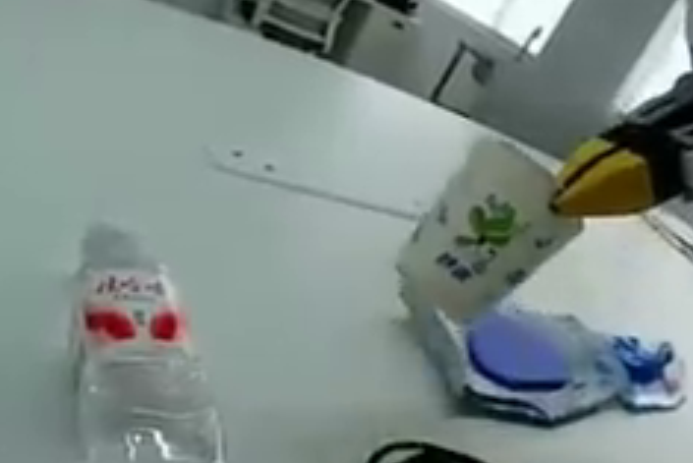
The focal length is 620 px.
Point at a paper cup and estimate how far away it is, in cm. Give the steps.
Pixel: (490, 231)
Edge pixels: (440, 198), (523, 281)
Span in pixels = √((523 − 440)² + (281 − 198)²) = 117 px
Actual span ≈ 6.0 cm
Distance = focal length × actual span / span in pixels = 620 × 6.0 / 117 = 31.8 cm
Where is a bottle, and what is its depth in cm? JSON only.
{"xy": [143, 393], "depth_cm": 21.7}
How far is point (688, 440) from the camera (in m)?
0.569
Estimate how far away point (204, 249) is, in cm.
41.2
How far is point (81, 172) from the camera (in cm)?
39.8
